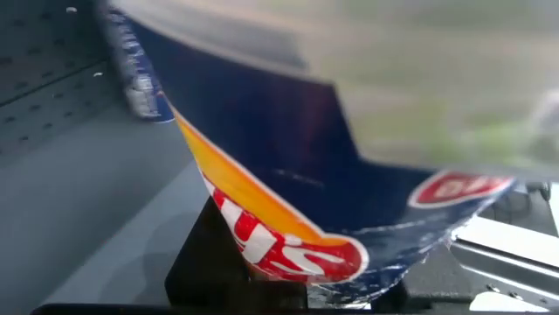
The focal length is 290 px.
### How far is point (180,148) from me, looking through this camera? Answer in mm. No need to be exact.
323

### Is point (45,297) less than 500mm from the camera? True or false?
true

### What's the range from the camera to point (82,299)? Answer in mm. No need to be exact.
205

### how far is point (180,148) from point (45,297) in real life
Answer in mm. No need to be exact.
175

